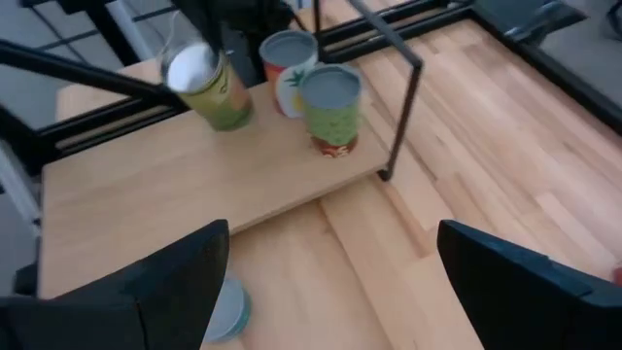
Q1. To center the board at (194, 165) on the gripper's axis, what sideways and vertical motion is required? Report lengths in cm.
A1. 14.9 centimetres left, 6.6 centimetres down.

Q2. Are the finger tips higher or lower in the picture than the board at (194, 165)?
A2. Lower.

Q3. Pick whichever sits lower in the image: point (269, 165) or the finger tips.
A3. The finger tips.

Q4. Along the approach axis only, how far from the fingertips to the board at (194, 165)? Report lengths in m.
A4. Approximately 0.268 metres.

